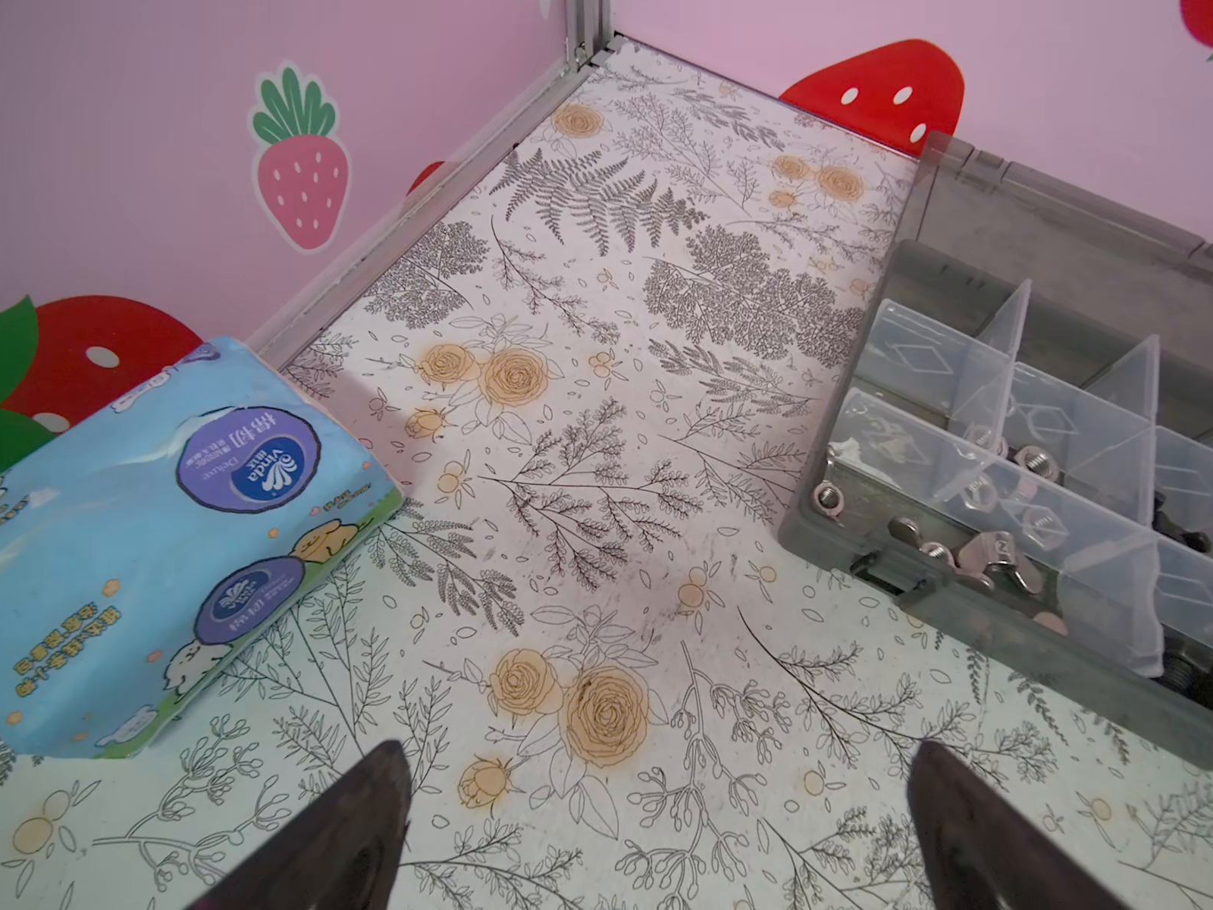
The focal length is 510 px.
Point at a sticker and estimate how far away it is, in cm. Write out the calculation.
Position in the image: (250, 459)
Edges: (248, 407), (248, 512)
Size in the image = 512 - 407 = 105 px
Real size ~ 4.3 cm
Distance from the camera = focal length * real size / size in the image = 510 * 4.3 / 105 = 20.9 cm
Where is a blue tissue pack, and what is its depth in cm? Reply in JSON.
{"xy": [148, 541], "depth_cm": 17.9}
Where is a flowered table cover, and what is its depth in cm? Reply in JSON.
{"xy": [659, 706], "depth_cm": 23.5}
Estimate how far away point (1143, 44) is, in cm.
35.6
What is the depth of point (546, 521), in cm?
26.7
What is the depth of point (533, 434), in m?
0.288
